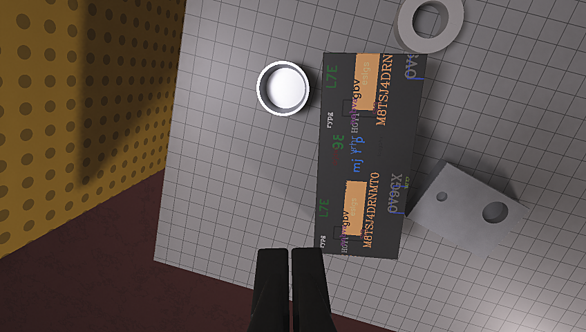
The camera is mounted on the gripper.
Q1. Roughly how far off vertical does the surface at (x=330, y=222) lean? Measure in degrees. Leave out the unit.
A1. 90

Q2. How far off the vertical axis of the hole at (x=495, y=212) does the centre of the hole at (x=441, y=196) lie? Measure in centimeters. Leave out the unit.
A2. 5.9

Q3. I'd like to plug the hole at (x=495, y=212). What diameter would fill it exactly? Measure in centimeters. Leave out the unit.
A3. 2.6

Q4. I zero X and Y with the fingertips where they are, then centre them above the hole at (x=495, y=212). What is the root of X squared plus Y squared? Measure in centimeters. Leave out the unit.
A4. 21.0

